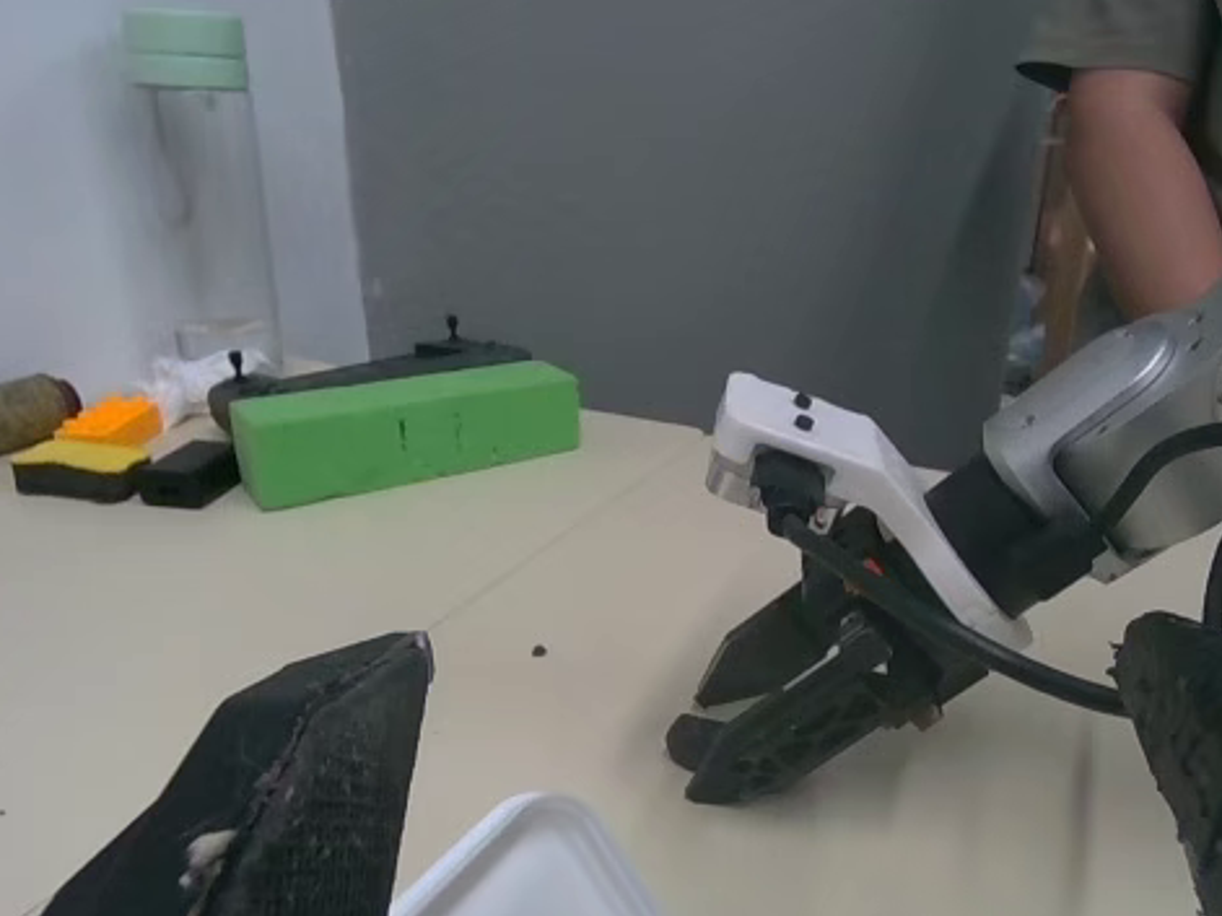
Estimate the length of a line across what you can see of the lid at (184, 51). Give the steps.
True size: about 4.3 cm
Edge pixels: (183, 85), (187, 10)
Size in the image = sqrt((187 - 183)^2 + (85 - 10)^2) = 75 px
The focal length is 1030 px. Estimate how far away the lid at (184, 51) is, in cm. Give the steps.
Depth = focal length * true size / size in the image = 1030 * 4.3 / 75 = 59.1 cm
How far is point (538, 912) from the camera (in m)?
0.206
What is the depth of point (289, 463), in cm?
54.7
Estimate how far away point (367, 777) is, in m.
0.084
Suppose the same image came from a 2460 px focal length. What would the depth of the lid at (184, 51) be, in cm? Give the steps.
Depth = focal length * true size / size in the image = 2460 * 4.3 / 75 = 141.0 cm
